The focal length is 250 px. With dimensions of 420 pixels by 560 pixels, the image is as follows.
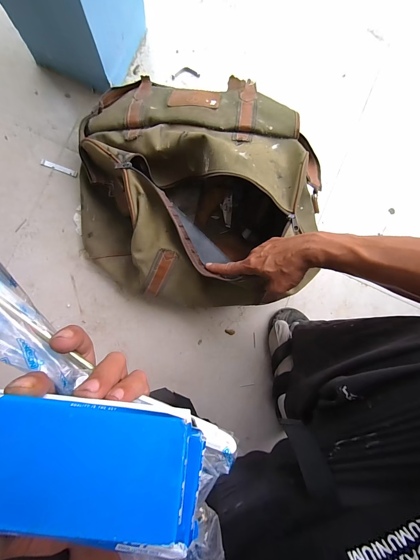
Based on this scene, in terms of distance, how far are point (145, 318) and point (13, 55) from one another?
2.083 ft

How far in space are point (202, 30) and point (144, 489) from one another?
2.696 ft

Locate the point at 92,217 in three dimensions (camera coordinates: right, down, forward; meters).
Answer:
(-0.244, -0.131, 0.521)

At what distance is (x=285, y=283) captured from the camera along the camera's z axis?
36.3 cm

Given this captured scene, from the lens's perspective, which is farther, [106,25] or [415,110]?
[415,110]

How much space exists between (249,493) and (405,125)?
0.861m

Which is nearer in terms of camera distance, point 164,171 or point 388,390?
point 388,390

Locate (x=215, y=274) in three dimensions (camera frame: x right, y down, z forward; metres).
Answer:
(0.009, -0.010, 0.433)

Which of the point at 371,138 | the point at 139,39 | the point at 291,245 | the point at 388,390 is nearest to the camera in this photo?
the point at 388,390

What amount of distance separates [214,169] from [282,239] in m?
0.163

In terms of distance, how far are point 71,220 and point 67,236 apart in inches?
1.42

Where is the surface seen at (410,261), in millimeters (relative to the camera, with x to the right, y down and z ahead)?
(212, -20, 266)

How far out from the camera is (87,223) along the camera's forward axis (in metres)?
0.521

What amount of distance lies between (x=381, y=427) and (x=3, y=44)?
93.8 centimetres

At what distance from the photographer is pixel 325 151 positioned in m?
0.618

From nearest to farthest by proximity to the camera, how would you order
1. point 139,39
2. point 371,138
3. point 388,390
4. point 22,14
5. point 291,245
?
point 388,390 → point 291,245 → point 22,14 → point 139,39 → point 371,138

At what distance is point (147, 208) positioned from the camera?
439 millimetres

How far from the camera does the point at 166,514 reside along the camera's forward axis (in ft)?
0.409

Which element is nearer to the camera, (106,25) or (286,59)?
(106,25)

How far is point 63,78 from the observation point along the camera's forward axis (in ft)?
1.784

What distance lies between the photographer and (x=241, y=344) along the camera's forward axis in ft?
1.959

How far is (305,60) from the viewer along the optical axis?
0.599 meters

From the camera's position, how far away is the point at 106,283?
1.817 ft
